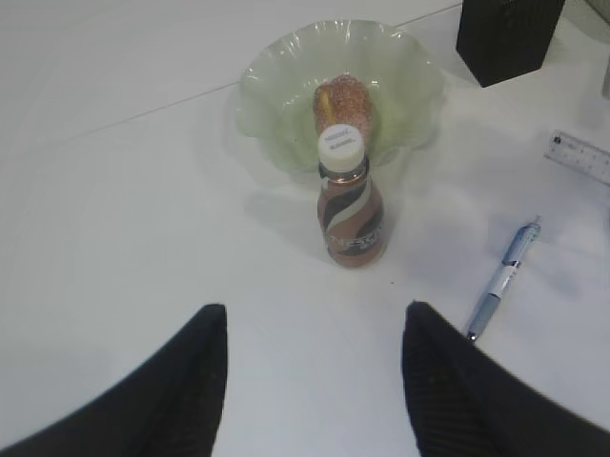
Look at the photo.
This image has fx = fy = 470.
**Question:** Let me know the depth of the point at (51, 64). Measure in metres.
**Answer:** approximately 0.670 metres

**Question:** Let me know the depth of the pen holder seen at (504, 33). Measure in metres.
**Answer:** approximately 0.469 metres

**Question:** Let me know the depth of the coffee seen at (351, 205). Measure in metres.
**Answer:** approximately 0.357 metres

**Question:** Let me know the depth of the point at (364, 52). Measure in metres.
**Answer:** approximately 0.547 metres

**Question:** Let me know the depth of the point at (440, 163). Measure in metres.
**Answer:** approximately 0.491 metres

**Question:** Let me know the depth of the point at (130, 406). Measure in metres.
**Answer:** approximately 0.074 metres

